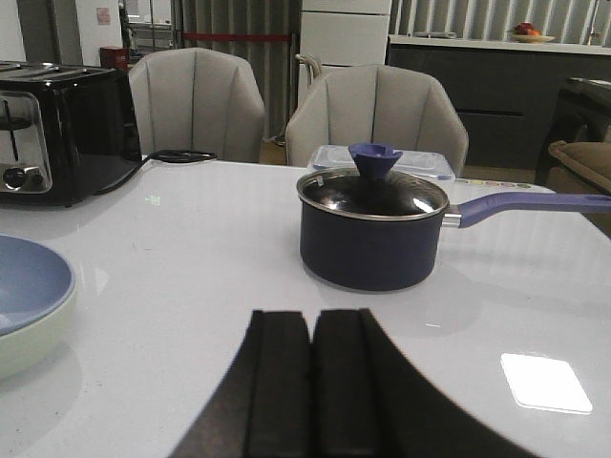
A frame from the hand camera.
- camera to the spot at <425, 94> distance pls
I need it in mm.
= 1294
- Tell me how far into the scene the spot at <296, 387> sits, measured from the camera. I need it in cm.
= 8.4
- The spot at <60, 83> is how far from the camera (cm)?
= 63.5
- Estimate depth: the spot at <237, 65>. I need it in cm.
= 152.9
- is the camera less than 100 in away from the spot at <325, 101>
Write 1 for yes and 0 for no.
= 1
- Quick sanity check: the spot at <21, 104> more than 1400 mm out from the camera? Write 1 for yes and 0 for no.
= 0
